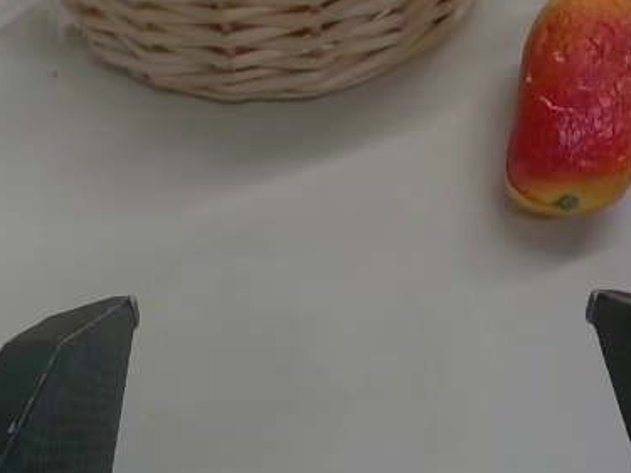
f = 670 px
Question: Need depth of pixel (628, 191) from the camera. Use a full sentence.
Answer: The scene depth at pixel (628, 191) is 24.4cm.

Question: Can you measure pixel (577, 244) to pixel (280, 170)? Use a full sentence.
Answer: The distance from pixel (577, 244) to pixel (280, 170) is 11.1cm.

Question: Depth to pixel (323, 24), please. Use a full sentence.
Answer: Looking through the camera, pixel (323, 24) is about 25.6cm away.

Question: Depth to pixel (280, 170), please. Use a full sentence.
Answer: Seen from the camera, pixel (280, 170) lies at a depth of 25.7cm.

Question: Find the depth of pixel (303, 154). Use a full sentence.
Answer: The depth of pixel (303, 154) is 26.2cm.

Question: Say the depth of pixel (577, 244). Use a full sentence.
Answer: The distance from the camera to pixel (577, 244) comes out to 23.1cm.

Question: From the camera's point of view, is pixel (534, 93) more than 30cm away?
Answer: no

